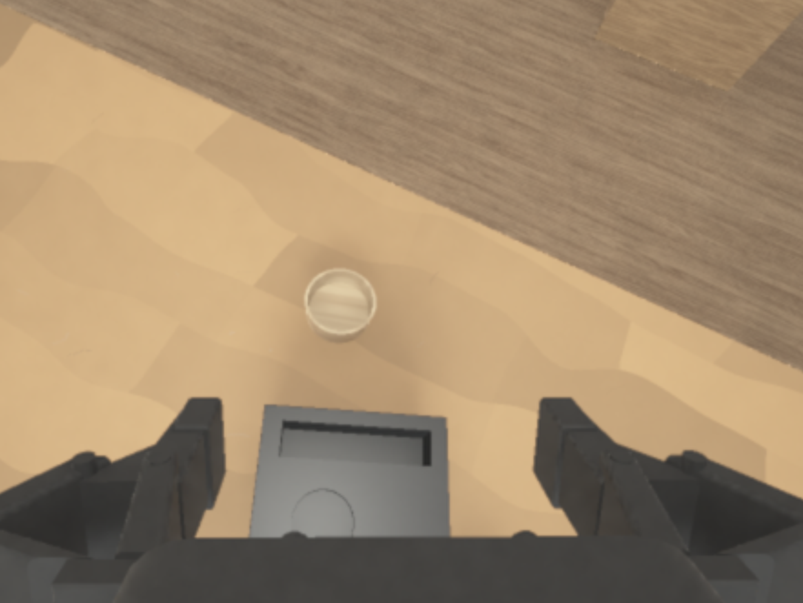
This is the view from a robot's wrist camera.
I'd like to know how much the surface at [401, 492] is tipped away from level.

About 0 degrees.

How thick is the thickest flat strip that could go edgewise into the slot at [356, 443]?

About 0.014 meters.

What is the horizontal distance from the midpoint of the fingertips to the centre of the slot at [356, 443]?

About 0.013 meters.

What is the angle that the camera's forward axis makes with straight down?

About 26 degrees.

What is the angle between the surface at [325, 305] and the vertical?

About 90 degrees.

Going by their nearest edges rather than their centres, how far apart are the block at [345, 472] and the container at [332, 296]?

About 0.044 meters.

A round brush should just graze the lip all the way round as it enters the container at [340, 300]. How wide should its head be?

About 0.034 meters.

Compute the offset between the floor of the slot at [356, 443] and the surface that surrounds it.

About 0.017 meters.

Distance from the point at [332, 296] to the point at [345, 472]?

About 0.104 meters.

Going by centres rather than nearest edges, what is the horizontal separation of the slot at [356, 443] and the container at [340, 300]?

About 0.076 meters.

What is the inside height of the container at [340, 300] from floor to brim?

About 0.012 meters.

